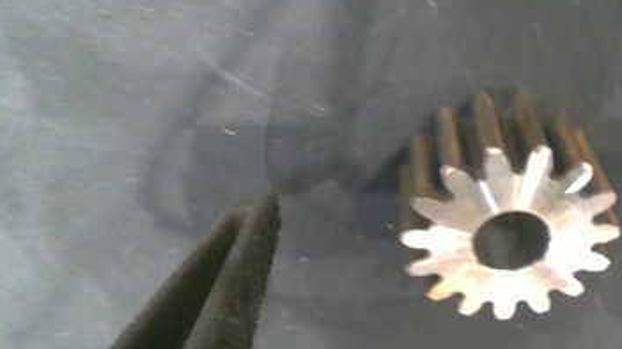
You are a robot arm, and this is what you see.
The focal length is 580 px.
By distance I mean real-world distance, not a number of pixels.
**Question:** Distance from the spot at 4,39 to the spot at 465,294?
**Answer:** 0.105 m

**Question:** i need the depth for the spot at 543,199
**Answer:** 0.101 m

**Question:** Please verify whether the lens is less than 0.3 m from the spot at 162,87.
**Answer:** Yep

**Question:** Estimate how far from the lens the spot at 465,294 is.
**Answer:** 0.117 m

